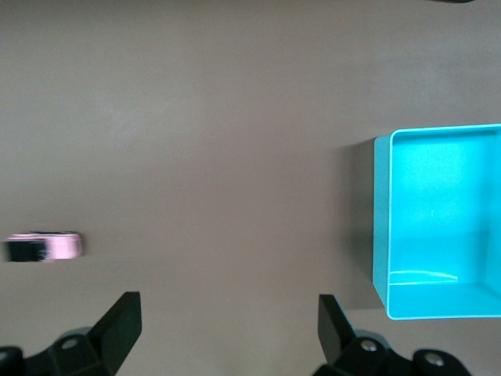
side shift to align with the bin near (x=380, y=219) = right 0.24 metres
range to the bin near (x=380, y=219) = 0.54 metres
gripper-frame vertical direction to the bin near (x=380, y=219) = down
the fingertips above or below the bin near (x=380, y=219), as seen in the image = below
